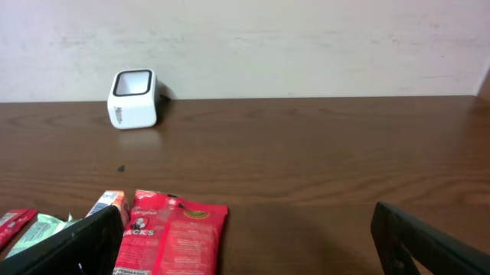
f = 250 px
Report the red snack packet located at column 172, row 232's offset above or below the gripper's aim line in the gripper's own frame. down by 11.5 cm
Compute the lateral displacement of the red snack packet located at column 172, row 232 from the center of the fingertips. left by 6.9 cm
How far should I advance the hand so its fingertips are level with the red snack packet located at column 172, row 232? 10.8 cm
